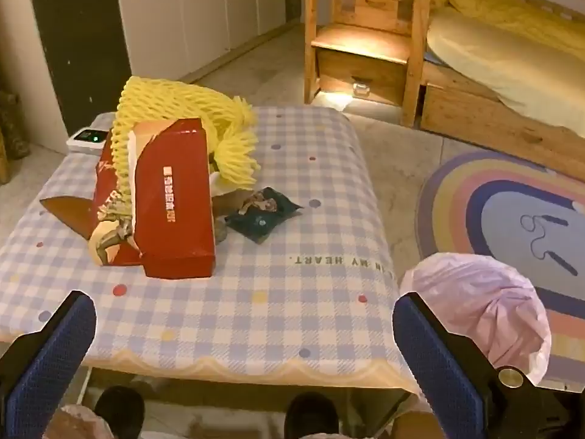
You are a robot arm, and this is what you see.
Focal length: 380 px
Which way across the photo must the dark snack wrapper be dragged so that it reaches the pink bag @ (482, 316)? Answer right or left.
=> right
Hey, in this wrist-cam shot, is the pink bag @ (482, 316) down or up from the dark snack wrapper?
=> down
